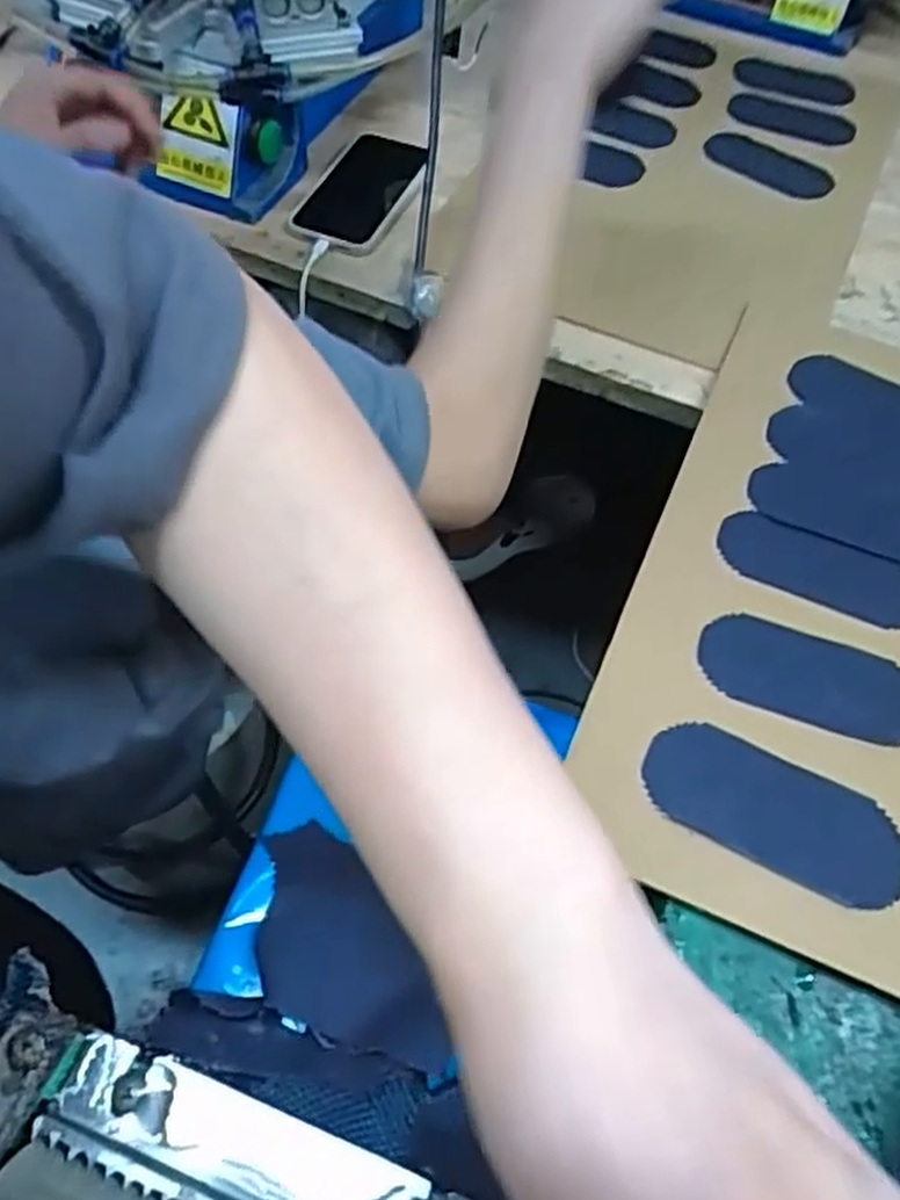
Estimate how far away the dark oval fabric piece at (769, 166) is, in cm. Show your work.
Edges: (707, 141), (829, 193)
True size ≈ 13.4 cm
Size in the image = √((829 − 707)² + (193 − 141)²) = 133 px
Focal length ≈ 850 px
Distance = focal length × true size ÷ size in the image = 850 × 13.4 ÷ 133 = 85.6 cm
